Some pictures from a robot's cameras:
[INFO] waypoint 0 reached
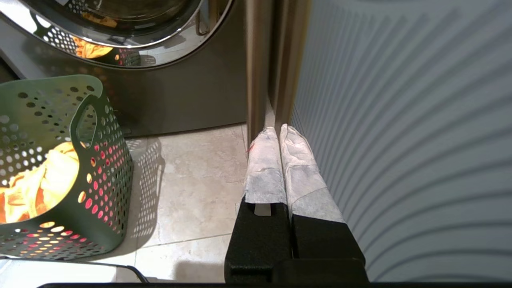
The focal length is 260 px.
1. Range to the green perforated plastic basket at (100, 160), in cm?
57.0 centimetres
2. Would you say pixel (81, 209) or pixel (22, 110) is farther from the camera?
pixel (22, 110)
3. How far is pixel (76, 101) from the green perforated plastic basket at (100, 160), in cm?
23.6 centimetres
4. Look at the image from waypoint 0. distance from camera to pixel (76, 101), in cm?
68.8 centimetres
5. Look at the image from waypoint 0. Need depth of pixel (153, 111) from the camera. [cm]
81.8 centimetres
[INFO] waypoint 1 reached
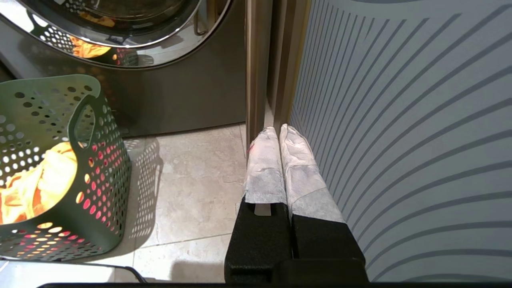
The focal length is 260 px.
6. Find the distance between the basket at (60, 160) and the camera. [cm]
64.6 centimetres
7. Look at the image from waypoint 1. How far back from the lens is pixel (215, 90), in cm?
79.8 centimetres
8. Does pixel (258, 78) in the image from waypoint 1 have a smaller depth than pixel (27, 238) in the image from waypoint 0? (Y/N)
Y
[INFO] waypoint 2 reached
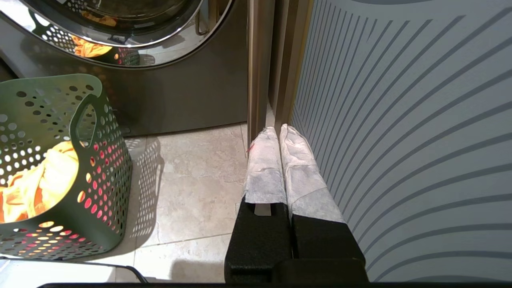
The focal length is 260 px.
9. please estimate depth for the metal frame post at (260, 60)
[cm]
26.5 centimetres
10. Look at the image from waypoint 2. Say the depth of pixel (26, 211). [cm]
58.8 centimetres
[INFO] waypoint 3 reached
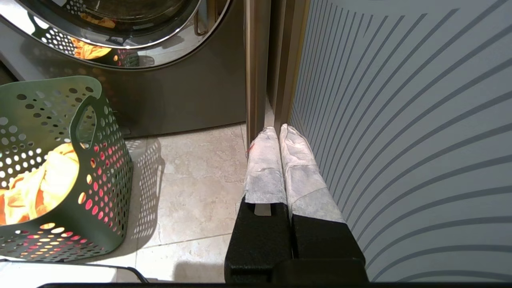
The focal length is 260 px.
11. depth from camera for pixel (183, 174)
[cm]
83.3 centimetres
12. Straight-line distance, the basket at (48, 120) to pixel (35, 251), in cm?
36.5 centimetres
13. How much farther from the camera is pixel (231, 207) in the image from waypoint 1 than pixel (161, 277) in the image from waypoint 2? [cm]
12.6 centimetres
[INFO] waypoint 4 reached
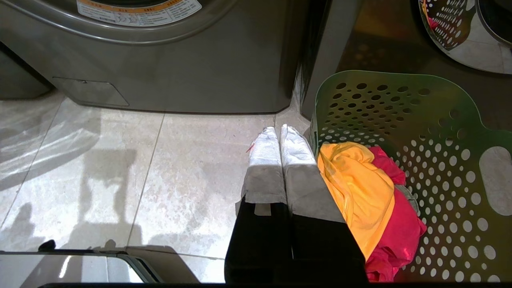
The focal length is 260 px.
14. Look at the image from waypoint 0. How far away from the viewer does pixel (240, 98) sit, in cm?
84.6 centimetres
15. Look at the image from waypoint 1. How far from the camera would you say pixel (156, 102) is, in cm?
79.3 centimetres
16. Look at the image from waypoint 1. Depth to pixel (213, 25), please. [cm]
63.8 centimetres
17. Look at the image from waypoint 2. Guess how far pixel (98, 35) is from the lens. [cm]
60.7 centimetres
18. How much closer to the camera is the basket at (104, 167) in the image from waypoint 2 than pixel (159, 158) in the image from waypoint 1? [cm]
27.2 centimetres
